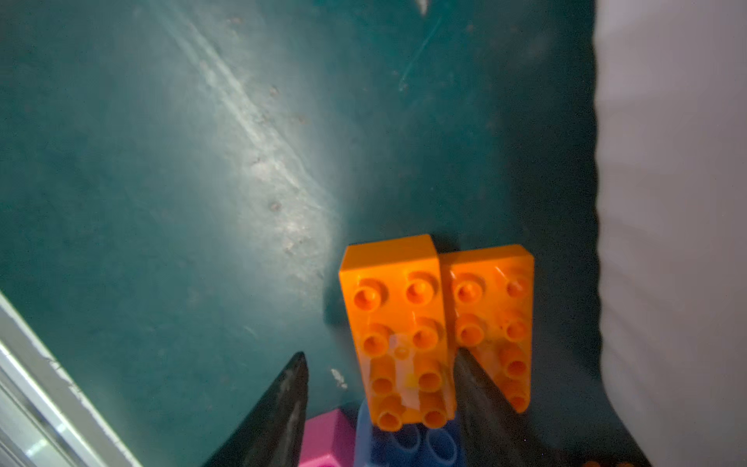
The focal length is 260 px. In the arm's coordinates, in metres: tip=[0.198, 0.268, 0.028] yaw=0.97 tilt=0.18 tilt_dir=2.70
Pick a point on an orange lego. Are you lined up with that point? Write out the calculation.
Orange lego: at (390, 273)
Where the gripper would land: (372, 365)
Gap right in the image ~ 0.006 m
Gap up in the image ~ 0.035 m
Image right, in the arm's axes = (cos(yaw), sin(yaw)) = (cos(0.97), sin(0.97)) = (0.565, 0.825)
Image up, in the arm's axes = (-sin(yaw), cos(yaw)) = (-0.825, 0.565)
Move = gap right * image right + gap up * image up = 0.006 * (0.565, 0.825) + 0.035 * (-0.825, 0.565) = (-0.025, 0.025) m
New position = tip + move = (0.198, 0.268) + (-0.025, 0.025) = (0.173, 0.293) m
Length of the move = sqrt((-0.025)**2 + 0.025**2) = 0.035 m
Lined up (within 0.02 m)? 0.035 >= 0.02, so no
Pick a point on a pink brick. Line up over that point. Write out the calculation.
Pink brick: at (328, 446)
Where the gripper would land: (372, 365)
Gap right in the image ~ -0.019 m
Gap up in the image ~ -0.045 m
Image right, in the arm's axes = (cos(yaw), sin(yaw)) = (cos(0.97), sin(0.97)) = (0.565, 0.825)
Image up, in the arm's axes = (-sin(yaw), cos(yaw)) = (-0.825, 0.565)
Move = gap right * image right + gap up * image up = -0.019 * (0.565, 0.825) + (-0.045) * (-0.825, 0.565) = (0.026, -0.041) m
New position = tip + move = (0.198, 0.268) + (0.026, -0.041) = (0.224, 0.227) m
Length of the move = sqrt(0.026**2 + (-0.041)**2) = 0.049 m
Lined up before the move (within 0.02 m)? 0.049 >= 0.02, so no
